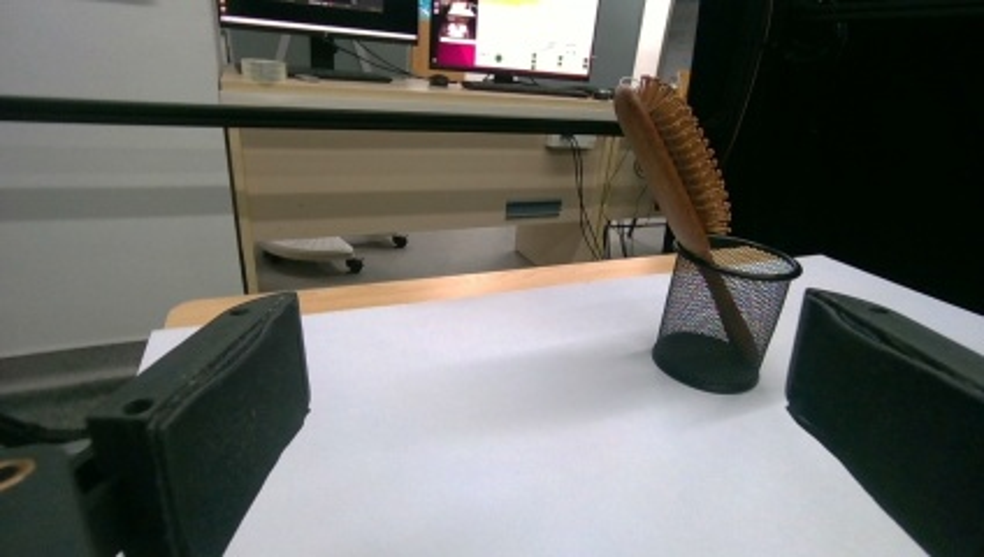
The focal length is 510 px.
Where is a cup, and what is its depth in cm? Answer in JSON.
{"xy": [725, 295], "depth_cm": 34.9}
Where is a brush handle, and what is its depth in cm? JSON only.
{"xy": [641, 131], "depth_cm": 31.5}
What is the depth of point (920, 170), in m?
1.226
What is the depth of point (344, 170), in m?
1.420
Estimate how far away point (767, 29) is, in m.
1.348
